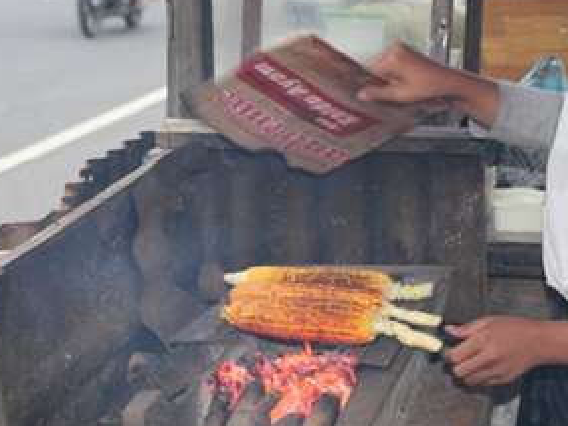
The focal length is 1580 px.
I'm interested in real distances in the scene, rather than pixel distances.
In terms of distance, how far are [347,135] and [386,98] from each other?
6.4 inches

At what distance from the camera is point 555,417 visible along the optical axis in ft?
12.3

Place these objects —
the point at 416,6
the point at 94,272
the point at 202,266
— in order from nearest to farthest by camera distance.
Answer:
the point at 94,272 < the point at 202,266 < the point at 416,6

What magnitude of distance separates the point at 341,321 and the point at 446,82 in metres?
0.50

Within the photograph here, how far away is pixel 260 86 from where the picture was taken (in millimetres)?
3076

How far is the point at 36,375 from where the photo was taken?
266cm

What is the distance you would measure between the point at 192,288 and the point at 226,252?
0.92 feet

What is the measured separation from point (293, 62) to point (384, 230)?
2.73 feet

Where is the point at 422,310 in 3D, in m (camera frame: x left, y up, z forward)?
(-0.28, -0.20, 3.21)

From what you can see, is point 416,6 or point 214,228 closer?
point 214,228

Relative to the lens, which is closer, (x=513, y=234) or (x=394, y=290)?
(x=394, y=290)

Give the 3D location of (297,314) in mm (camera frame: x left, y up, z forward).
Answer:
(-27, -196, 3075)

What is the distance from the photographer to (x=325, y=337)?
3.00m

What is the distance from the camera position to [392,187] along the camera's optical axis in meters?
3.74

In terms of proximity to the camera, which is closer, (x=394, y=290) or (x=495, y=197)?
(x=394, y=290)

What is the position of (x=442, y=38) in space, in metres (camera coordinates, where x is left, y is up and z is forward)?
(-0.41, 0.45, 4.13)

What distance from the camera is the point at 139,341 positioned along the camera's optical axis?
3200 millimetres

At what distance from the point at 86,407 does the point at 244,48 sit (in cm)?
224

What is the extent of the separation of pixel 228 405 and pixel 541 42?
343 cm

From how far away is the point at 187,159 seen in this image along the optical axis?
3.62 m

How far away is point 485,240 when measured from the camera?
373 centimetres

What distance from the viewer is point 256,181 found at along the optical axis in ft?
12.4

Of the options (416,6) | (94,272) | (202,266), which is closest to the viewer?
(94,272)
